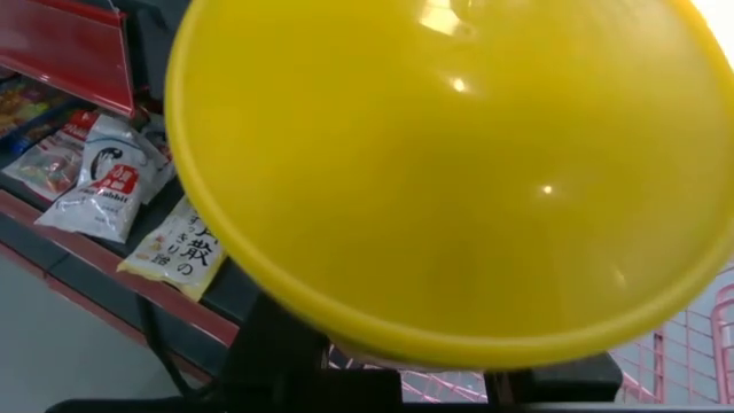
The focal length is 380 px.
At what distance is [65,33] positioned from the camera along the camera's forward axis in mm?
153

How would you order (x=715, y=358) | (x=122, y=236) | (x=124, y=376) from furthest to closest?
(x=124, y=376) → (x=122, y=236) → (x=715, y=358)

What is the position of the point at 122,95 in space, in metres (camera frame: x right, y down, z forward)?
(-0.102, -0.046, 0.155)

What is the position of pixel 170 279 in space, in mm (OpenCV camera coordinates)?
(-272, 99, 515)

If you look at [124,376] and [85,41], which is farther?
[124,376]

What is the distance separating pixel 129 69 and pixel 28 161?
0.737m

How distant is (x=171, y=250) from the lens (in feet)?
1.787

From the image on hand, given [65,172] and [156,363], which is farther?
[156,363]

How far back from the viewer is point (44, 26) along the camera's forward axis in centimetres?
15.7

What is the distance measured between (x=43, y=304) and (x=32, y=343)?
0.344ft

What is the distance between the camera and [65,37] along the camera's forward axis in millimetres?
154

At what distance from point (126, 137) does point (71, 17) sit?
1.860 feet

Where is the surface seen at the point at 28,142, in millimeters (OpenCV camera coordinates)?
(-652, -125, 716)

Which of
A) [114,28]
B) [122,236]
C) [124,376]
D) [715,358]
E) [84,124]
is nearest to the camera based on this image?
[114,28]

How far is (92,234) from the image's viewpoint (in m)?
0.572

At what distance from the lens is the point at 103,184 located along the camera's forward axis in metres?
0.591

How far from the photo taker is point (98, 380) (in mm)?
944

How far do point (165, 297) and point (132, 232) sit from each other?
137 millimetres

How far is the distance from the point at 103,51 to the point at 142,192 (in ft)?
1.748

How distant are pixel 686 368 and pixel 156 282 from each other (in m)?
0.665

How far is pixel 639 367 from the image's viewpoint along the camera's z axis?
0.418 metres

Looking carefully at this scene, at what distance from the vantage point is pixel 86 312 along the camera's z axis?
40.45 inches
